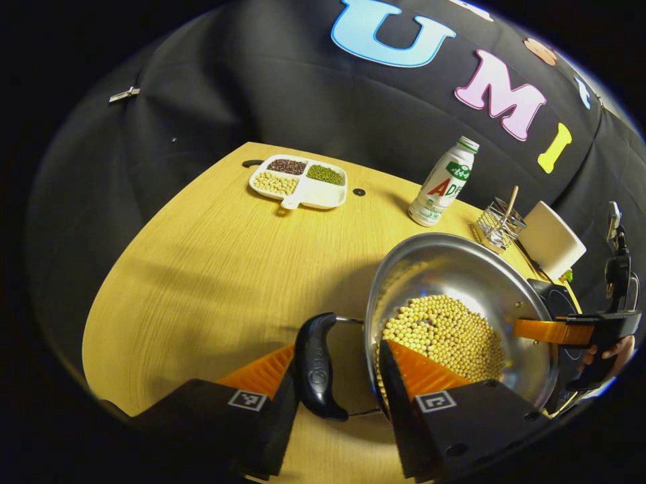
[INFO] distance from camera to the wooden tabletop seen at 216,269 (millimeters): 213
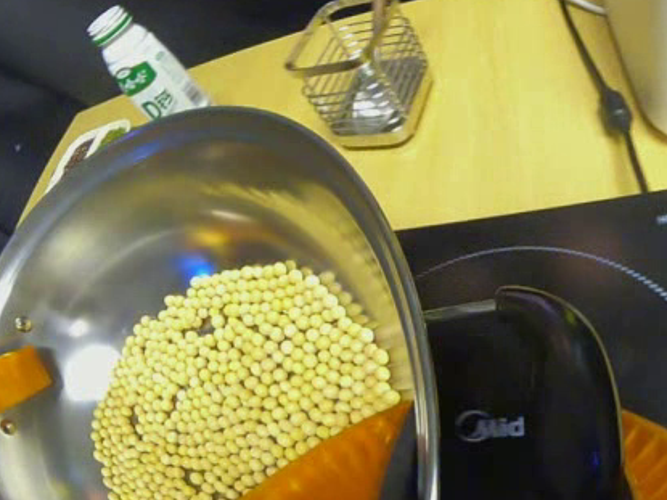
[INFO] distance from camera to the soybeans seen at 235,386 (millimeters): 253
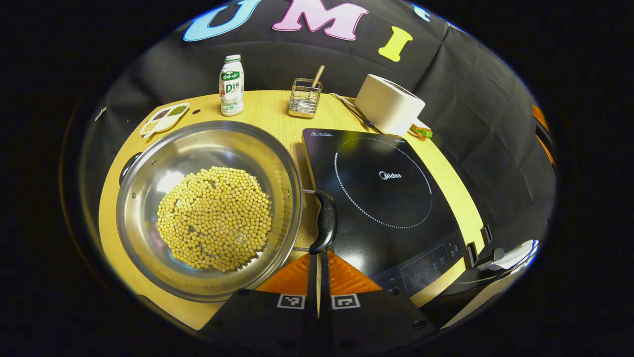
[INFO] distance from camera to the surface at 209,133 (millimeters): 203
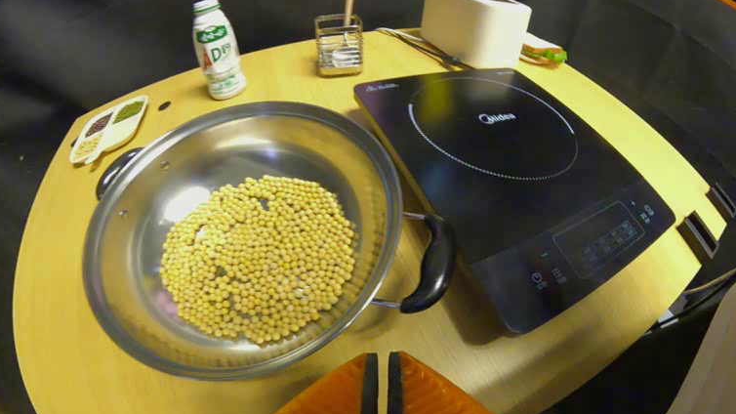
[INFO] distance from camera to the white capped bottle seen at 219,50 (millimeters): 393
